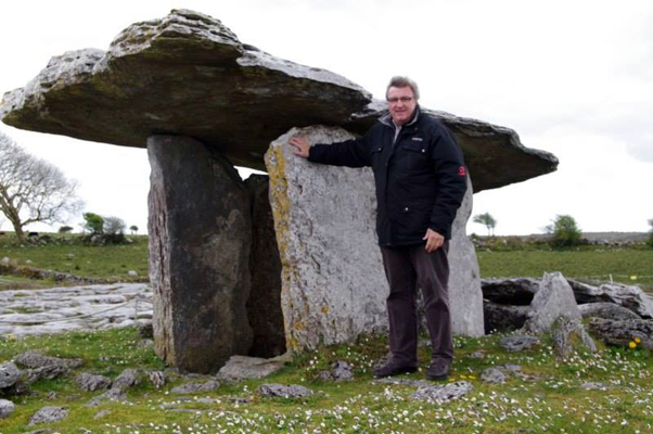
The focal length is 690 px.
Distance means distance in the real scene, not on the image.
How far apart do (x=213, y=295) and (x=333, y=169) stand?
2.88 metres

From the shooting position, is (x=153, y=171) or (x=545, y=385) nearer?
(x=545, y=385)

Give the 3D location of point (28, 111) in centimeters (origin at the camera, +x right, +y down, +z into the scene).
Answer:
(-427, -152, 985)

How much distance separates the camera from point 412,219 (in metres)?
7.87

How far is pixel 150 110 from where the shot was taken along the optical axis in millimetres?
9680

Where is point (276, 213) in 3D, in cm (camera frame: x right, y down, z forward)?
(-69, -5, 941)

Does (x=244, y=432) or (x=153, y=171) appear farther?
(x=153, y=171)

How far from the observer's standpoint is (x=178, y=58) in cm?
803

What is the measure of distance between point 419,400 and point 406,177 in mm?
2543

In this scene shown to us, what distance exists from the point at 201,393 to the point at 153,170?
4038 mm

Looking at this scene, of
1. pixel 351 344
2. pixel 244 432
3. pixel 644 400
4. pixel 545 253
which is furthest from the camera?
pixel 545 253

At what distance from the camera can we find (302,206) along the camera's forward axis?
9.38 meters

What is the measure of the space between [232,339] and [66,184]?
156 feet

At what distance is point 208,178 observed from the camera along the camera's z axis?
36.0 feet

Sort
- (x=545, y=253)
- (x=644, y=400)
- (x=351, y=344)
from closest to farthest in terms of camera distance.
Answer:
(x=644, y=400) → (x=351, y=344) → (x=545, y=253)

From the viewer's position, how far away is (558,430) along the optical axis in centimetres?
627

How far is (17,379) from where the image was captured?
28.5 ft

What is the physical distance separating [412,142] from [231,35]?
2444 millimetres

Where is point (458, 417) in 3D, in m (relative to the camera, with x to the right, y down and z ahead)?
(1.20, 1.83, 6.28)

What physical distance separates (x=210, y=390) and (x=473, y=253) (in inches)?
209

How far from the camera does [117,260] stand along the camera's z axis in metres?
38.6

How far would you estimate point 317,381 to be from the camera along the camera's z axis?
817 cm

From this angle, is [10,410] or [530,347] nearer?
[10,410]
